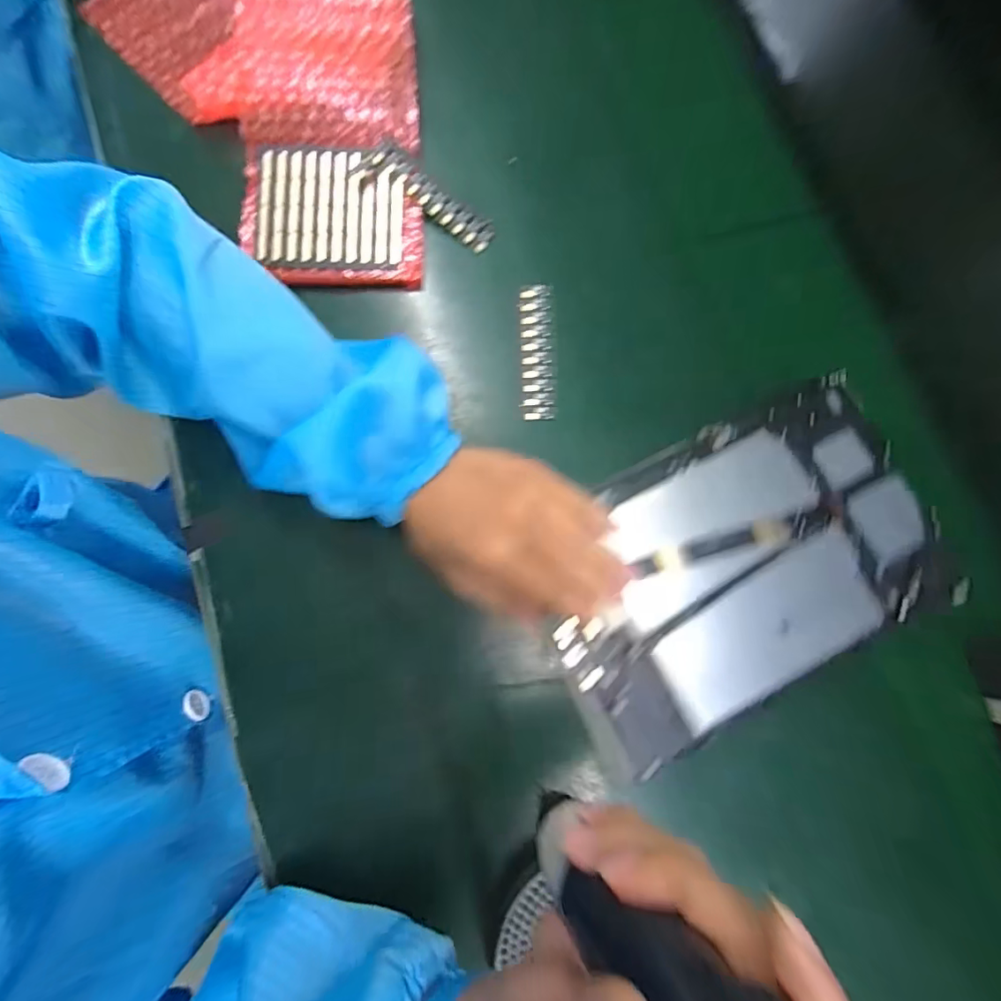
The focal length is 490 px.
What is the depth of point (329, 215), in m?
0.332
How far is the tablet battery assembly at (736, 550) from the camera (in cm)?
29.0
